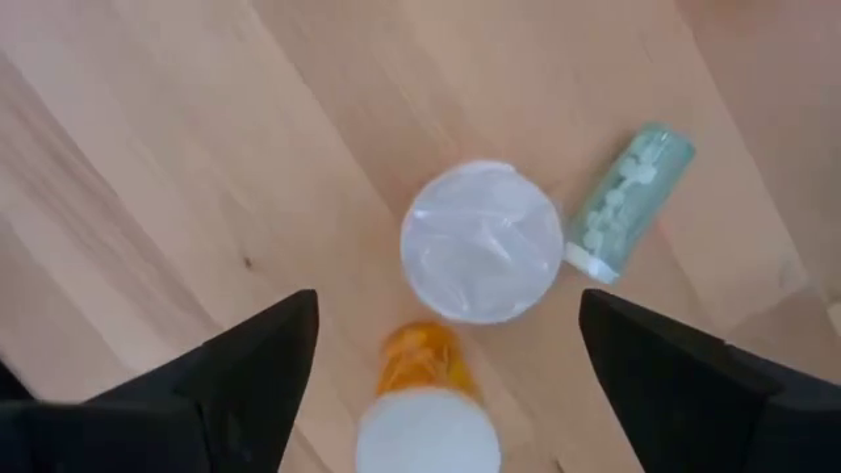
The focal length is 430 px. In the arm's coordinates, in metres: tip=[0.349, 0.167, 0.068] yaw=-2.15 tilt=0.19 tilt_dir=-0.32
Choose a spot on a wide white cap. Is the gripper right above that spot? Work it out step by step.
Wide white cap: pixel (480, 258)
Spot straight below the gripper: (459, 294)
Error right in the picture ≈ 0.005 m
Error up in the picture ≈ 0.010 m
Picture right, in the arm's axes = (cos(yaw), sin(yaw)) = (cos(-2.15), sin(-2.15)) = (-0.547, -0.837)
Picture up, in the arm's axes = (-sin(yaw), cos(yaw)) = (0.837, -0.547)
Move = error right × picture right + error up × picture up = 0.005 × (-0.547, -0.837) + 0.010 × (0.837, -0.547) = (0.006, -0.010) m
Target = tip + move = (0.349, 0.167) + (0.006, -0.010) = (0.355, 0.157) m
Length of the move = √(0.006² + (-0.010)²) = 0.012 m
Lined up (within 0.02 m)? 0.012 < 0.02, so yes
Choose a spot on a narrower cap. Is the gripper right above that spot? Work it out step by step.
Narrower cap: pixel (427, 402)
Spot straight below the gripper: (459, 294)
Error right in the picture ≈ -0.009 m
Error up in the picture ≈ -0.036 m
Picture right, in the arm's axes = (cos(yaw), sin(yaw)) = (cos(-2.15), sin(-2.15)) = (-0.547, -0.837)
Picture up, in the arm's axes = (-sin(yaw), cos(yaw)) = (0.837, -0.547)
Move = error right × picture right + error up × picture up = -0.009 × (-0.547, -0.837) + (-0.036) × (0.837, -0.547) = (-0.025, 0.027) m
Target = tip + move = (0.349, 0.167) + (-0.025, 0.027) = (0.324, 0.194) m
Length of the move = √((-0.025)² + 0.027²) = 0.037 m
Lined up (within 0.02 m)? 0.037 ≥ 0.02, so no
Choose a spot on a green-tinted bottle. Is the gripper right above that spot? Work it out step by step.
Green-tinted bottle: pixel (624, 197)
Spot straight below the gripper: (459, 294)
Error right in the picture ≈ 0.066 m
Error up in the picture ≈ 0.023 m
Picture right, in the arm's axes = (cos(yaw), sin(yaw)) = (cos(-2.15), sin(-2.15)) = (-0.547, -0.837)
Picture up, in the arm's axes = (-sin(yaw), cos(yaw)) = (0.837, -0.547)
Move = error right × picture right + error up × picture up = 0.066 × (-0.547, -0.837) + 0.023 × (0.837, -0.547) = (-0.017, -0.068) m
Target = tip + move = (0.349, 0.167) + (-0.017, -0.068) = (0.332, 0.099) m
Length of the move = √((-0.017)² + (-0.068)²) = 0.070 m
Lined up (within 0.02 m)? 0.070 ≥ 0.02, so no
